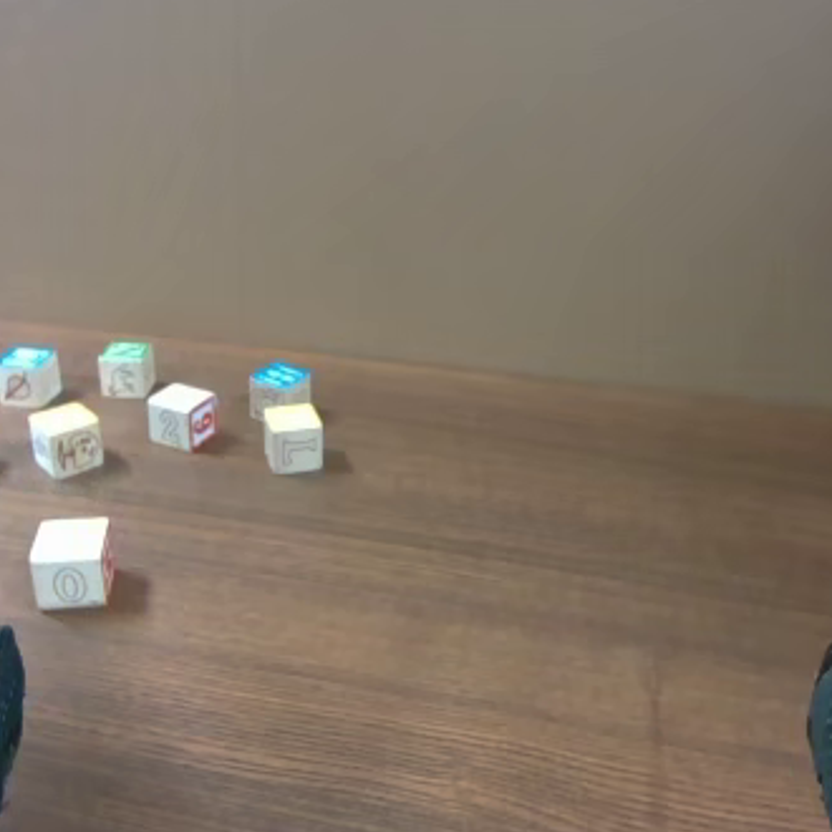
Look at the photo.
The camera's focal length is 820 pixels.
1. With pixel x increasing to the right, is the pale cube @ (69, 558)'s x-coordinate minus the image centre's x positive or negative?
negative
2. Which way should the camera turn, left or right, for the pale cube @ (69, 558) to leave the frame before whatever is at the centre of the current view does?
right
